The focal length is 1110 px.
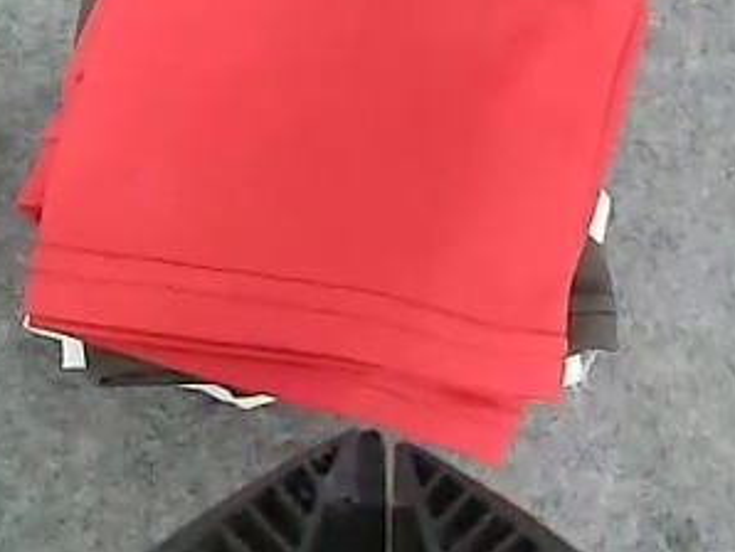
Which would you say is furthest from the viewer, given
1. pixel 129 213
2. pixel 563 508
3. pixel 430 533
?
pixel 563 508

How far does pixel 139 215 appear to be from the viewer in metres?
0.278

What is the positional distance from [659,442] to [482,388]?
0.105 m

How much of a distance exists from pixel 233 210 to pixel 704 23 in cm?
21.3

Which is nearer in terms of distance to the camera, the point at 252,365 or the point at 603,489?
the point at 252,365

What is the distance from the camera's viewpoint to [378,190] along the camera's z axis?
0.943 ft

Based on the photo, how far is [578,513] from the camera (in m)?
0.356

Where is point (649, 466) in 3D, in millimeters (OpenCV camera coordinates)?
(95, 64, 366)

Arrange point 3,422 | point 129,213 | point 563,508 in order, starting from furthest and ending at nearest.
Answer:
point 563,508, point 3,422, point 129,213

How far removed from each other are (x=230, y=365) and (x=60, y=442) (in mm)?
67

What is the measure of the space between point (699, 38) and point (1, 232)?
0.816ft

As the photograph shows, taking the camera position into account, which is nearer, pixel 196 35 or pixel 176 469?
pixel 196 35

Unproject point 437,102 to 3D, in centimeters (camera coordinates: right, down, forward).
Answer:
(1.9, -4.6, 29.5)

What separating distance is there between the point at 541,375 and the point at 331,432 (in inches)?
2.82

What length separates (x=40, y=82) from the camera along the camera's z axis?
33.0cm

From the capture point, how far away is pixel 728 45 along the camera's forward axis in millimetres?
404

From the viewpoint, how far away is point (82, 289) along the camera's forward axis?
0.277 metres

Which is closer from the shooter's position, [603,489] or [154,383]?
[154,383]

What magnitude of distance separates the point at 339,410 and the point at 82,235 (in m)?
0.076

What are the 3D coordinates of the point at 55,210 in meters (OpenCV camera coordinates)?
(-0.075, -0.016, 0.278)

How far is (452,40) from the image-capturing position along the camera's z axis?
0.299 m

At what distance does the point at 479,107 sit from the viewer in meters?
0.299

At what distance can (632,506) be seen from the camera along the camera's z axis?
0.362 meters
